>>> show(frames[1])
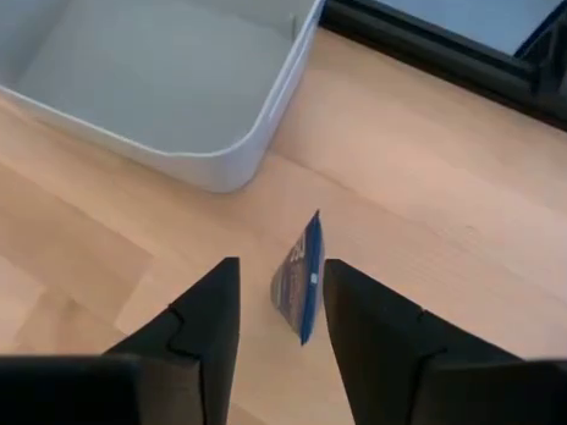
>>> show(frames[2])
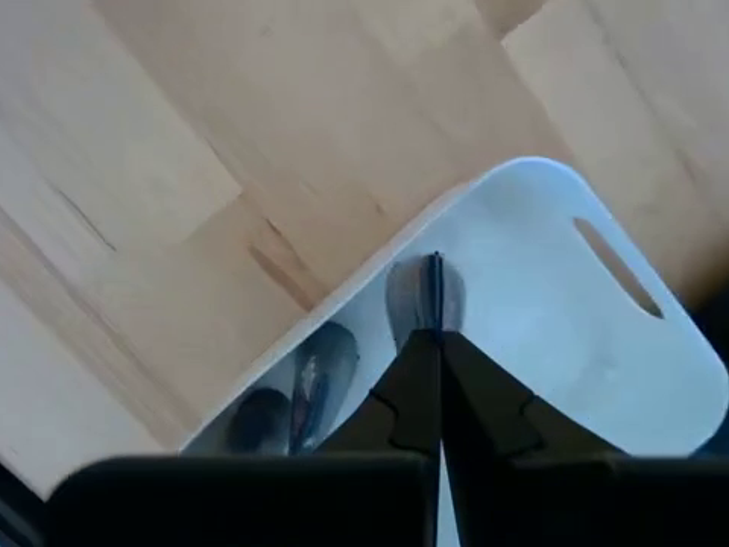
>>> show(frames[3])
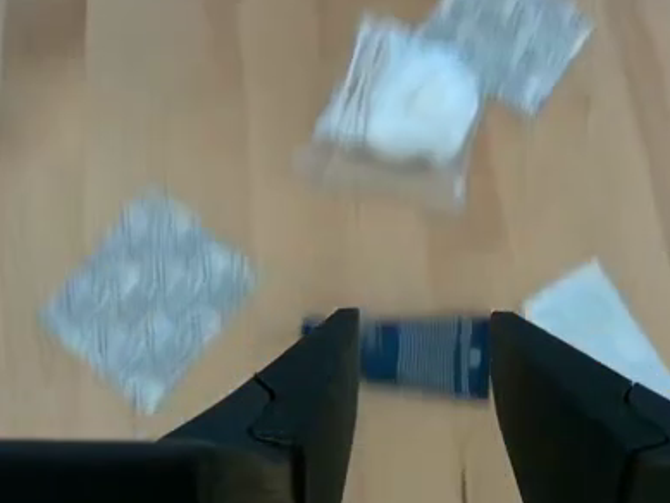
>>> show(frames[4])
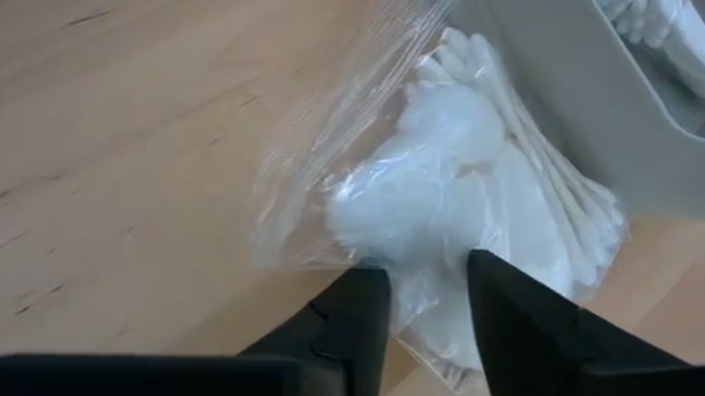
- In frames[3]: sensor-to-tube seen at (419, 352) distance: 28.2 cm.
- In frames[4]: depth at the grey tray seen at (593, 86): 11.3 cm.
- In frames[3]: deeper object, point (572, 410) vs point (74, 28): Point (74, 28).
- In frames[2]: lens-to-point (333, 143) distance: 23.9 cm.
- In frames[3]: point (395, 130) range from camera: 30.3 cm.
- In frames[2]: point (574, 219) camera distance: 19.1 cm.
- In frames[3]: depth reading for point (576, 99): 33.1 cm.
